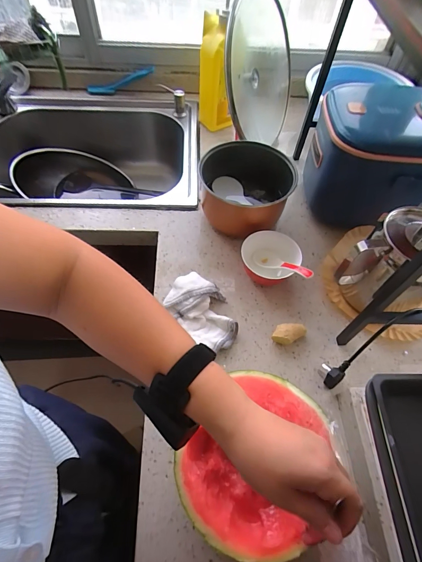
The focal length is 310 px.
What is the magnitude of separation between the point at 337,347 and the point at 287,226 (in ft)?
0.961

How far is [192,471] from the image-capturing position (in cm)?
34.8

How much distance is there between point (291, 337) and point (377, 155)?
348 millimetres

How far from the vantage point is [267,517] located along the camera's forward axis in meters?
0.352

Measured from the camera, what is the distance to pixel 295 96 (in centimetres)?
101.6

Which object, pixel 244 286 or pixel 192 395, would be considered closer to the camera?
pixel 192 395

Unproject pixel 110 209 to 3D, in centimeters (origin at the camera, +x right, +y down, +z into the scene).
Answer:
(-22.8, -15.8, 71.2)

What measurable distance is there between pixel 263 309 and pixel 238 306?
48 millimetres

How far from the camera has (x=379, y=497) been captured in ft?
1.281

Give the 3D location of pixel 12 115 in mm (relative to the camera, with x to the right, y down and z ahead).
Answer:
(-564, -468, 910)

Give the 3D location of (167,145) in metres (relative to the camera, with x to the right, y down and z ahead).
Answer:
(-0.136, -0.425, 1.011)

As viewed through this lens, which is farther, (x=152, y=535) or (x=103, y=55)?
(x=103, y=55)

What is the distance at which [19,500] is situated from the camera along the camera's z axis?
19.3 centimetres

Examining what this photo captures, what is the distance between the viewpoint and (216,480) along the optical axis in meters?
0.370

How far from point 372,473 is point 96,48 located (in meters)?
1.150

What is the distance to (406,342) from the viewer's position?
54.1cm

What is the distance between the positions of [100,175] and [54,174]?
13.3 centimetres

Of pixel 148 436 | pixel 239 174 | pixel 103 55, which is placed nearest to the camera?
pixel 148 436

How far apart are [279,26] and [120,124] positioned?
1.637 feet

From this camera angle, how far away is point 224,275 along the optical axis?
63.4cm

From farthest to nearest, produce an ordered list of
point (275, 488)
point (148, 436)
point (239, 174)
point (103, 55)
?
point (103, 55)
point (239, 174)
point (148, 436)
point (275, 488)

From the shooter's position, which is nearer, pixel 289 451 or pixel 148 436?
pixel 289 451

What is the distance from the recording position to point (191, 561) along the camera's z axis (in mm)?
381
